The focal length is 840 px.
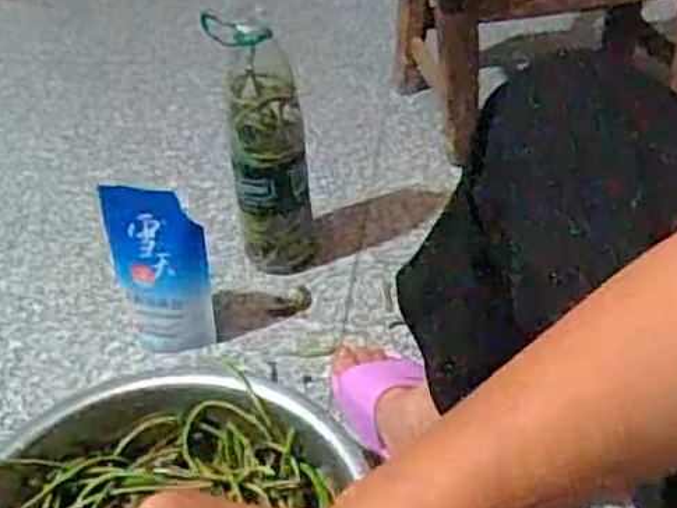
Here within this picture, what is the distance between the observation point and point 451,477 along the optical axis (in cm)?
30.4

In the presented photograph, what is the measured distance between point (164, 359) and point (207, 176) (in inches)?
14.20

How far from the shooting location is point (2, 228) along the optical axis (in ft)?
3.75

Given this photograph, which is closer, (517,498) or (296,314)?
(517,498)

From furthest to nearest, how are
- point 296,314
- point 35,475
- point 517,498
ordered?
point 296,314, point 35,475, point 517,498

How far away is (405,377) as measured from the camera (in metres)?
0.80

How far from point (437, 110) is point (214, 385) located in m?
0.70

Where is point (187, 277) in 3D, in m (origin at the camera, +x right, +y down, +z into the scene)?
(-0.158, 0.024, 0.876)

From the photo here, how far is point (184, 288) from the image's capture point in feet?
2.90

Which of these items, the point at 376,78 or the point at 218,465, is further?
the point at 376,78

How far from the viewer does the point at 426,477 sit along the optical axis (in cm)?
30.7

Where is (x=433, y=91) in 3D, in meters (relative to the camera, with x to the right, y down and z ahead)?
(0.151, -0.259, 1.332)

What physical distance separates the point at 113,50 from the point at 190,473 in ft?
3.34

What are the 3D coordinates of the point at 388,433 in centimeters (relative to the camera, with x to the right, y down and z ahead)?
(4.5, 16.0, 75.1)

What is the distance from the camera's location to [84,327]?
0.98 meters

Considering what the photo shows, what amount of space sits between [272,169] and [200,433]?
0.31 meters

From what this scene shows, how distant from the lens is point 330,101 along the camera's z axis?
135.6 cm

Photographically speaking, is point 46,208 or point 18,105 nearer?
point 46,208

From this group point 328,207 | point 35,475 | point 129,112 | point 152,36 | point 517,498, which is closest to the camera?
point 517,498

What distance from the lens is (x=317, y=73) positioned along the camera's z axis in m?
1.42

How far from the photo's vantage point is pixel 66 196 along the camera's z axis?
1.19 metres

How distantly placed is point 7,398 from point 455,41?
69.6cm

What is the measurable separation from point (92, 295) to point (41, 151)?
0.39 meters
